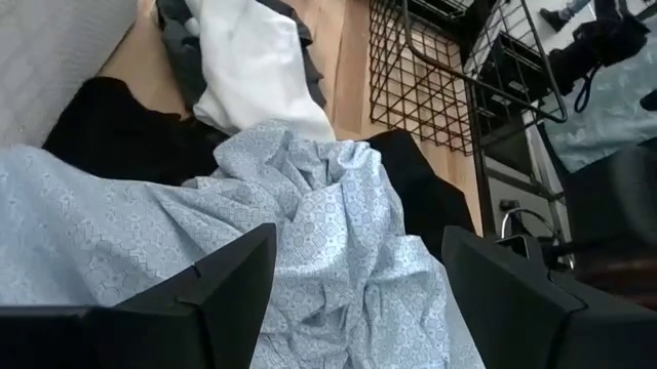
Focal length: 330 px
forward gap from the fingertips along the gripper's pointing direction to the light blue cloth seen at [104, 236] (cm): 7
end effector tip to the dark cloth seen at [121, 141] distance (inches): 10
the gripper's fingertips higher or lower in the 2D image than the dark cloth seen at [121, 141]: lower
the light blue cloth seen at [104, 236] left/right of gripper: left
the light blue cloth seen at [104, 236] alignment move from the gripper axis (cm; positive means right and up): -14, -3
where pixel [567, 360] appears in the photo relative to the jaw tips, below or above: below
